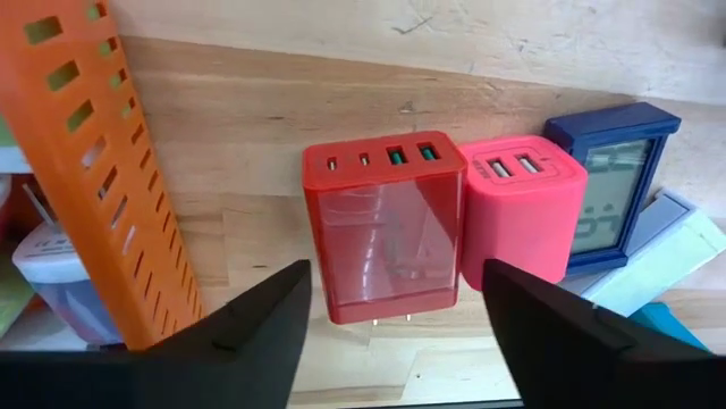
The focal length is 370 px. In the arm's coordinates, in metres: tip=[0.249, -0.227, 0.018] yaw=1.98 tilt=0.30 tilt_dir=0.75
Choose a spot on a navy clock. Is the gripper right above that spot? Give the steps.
Navy clock: pixel (614, 181)
Going straight down, the gripper lands at: (398, 266)
Error right in the picture ≈ 0.075 m
Error up in the picture ≈ 0.014 m
Picture right, in the arm's axes = (cos(yaw), sin(yaw)) = (cos(1.98), sin(1.98)) = (-0.398, 0.917)
Picture up, in the arm's axes = (-sin(yaw), cos(yaw)) = (-0.917, -0.398)
Move = error right × picture right + error up × picture up = 0.075 × (-0.398, 0.917) + 0.014 × (-0.917, -0.398) = (-0.043, 0.063) m
New position = tip + move = (0.249, -0.227) + (-0.043, 0.063) = (0.206, -0.164) m
Length of the move = √((-0.043)² + 0.063²) = 0.076 m
Lined up (within 0.02 m)? 0.076 ≥ 0.02, so no
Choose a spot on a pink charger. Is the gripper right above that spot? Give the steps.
Pink charger: pixel (522, 222)
Going straight down, the gripper lands at: (398, 266)
Error right in the picture ≈ 0.034 m
Error up in the picture ≈ 0.017 m
Picture right, in the arm's axes = (cos(yaw), sin(yaw)) = (cos(1.98), sin(1.98)) = (-0.398, 0.917)
Picture up, in the arm's axes = (-sin(yaw), cos(yaw)) = (-0.917, -0.398)
Move = error right × picture right + error up × picture up = 0.034 × (-0.398, 0.917) + 0.017 × (-0.917, -0.398) = (-0.029, 0.024) m
New position = tip + move = (0.249, -0.227) + (-0.029, 0.024) = (0.220, -0.203) m
Length of the move = √((-0.029)² + 0.024²) = 0.038 m
Lined up (within 0.02 m)? 0.038 ≥ 0.02, so no
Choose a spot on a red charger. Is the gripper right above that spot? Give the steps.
Red charger: pixel (383, 232)
Going straight down, the gripper lands at: (398, 266)
Error right in the picture ≈ -0.004 m
Error up in the picture ≈ 0.013 m
Picture right, in the arm's axes = (cos(yaw), sin(yaw)) = (cos(1.98), sin(1.98)) = (-0.398, 0.917)
Picture up, in the arm's axes = (-sin(yaw), cos(yaw)) = (-0.917, -0.398)
Move = error right × picture right + error up × picture up = -0.004 × (-0.398, 0.917) + 0.013 × (-0.917, -0.398) = (-0.010, -0.009) m
New position = tip + move = (0.249, -0.227) + (-0.010, -0.009) = (0.239, -0.236) m
Length of the move = √((-0.010)² + (-0.009)²) = 0.013 m
Lined up (within 0.02 m)? 0.013 < 0.02, so yes
